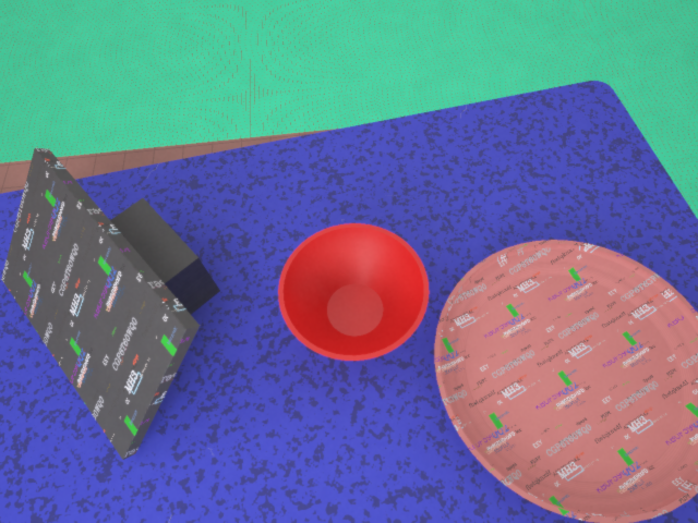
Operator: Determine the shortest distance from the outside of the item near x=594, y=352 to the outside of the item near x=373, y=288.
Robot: ~0.8 inches
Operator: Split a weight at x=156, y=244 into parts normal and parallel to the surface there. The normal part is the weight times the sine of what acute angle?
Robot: ~90 deg
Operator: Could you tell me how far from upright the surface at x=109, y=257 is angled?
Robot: ~45 deg
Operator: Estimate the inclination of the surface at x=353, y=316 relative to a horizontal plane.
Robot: ~0 deg
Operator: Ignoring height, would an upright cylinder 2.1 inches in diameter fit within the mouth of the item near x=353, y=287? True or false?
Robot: True
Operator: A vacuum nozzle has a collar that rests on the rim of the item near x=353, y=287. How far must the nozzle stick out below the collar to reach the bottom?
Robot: ~1.5 inches
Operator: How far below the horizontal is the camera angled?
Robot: ~62 deg
